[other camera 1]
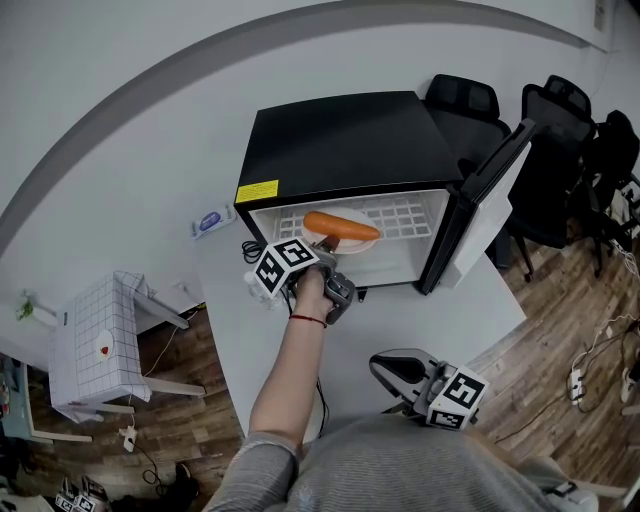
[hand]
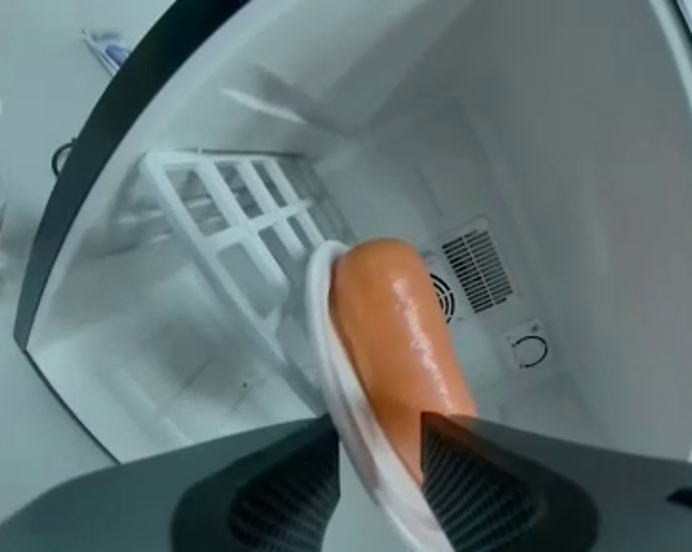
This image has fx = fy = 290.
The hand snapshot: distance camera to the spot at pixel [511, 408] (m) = 0.31
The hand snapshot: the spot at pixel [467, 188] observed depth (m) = 0.26
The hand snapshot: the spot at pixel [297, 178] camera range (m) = 0.19
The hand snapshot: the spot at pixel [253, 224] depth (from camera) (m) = 0.12
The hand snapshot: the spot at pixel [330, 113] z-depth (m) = 0.15
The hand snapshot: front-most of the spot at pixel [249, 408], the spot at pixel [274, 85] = spot at pixel [274, 85]
